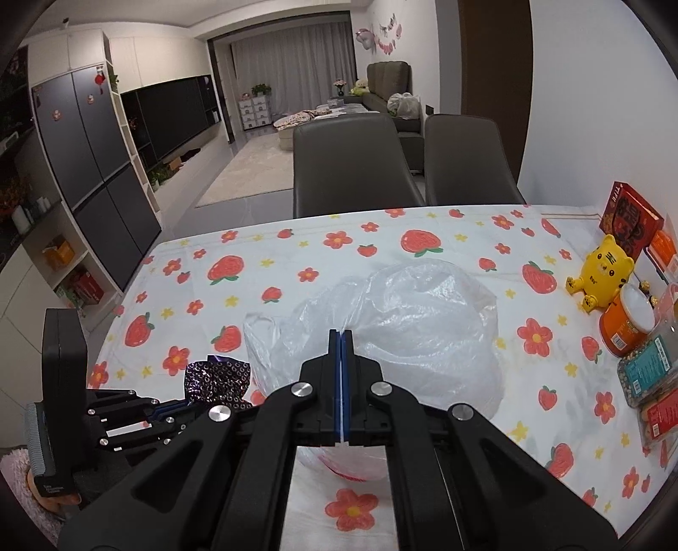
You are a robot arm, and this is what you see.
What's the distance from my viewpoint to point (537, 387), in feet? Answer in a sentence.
That's 0.8ft.
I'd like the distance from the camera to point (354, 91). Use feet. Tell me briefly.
Close to 11.8ft.
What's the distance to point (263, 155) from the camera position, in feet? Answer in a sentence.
Its depth is about 10.9ft.
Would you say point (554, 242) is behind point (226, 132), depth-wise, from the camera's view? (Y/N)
N
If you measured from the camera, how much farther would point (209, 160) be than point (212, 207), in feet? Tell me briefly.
4.0ft more distance.
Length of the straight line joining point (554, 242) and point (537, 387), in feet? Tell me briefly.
Just about 1.2ft.
